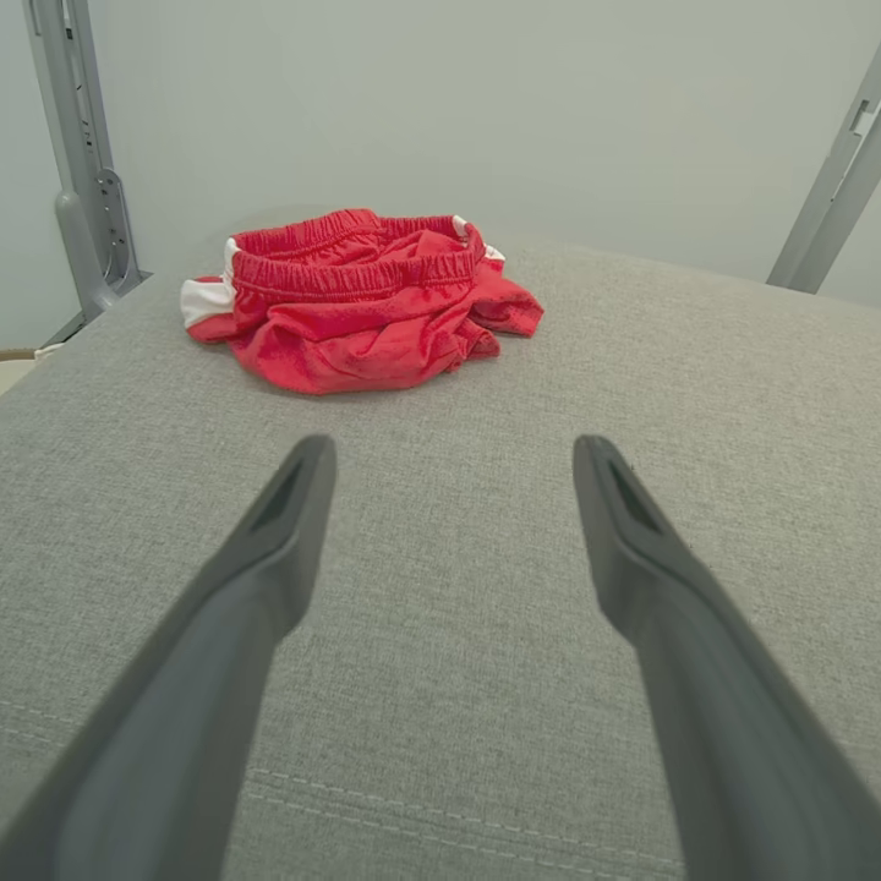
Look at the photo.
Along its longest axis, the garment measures 20.1 cm.
